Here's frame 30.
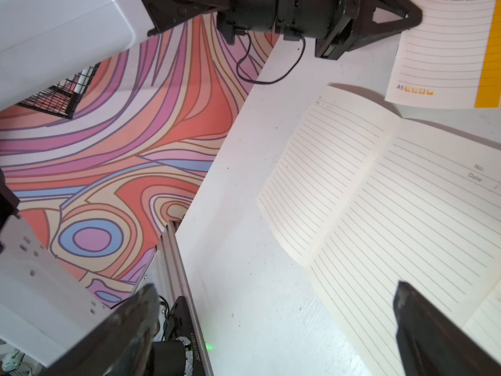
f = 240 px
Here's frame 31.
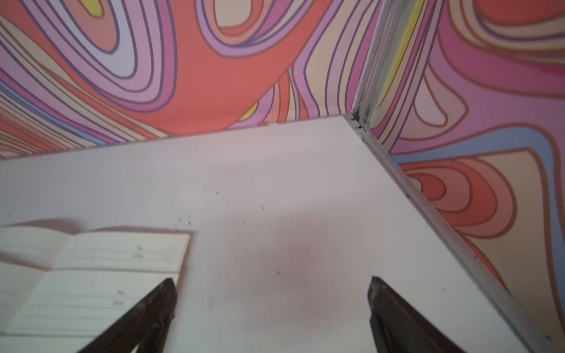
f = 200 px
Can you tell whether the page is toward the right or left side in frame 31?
left
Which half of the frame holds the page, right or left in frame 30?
right
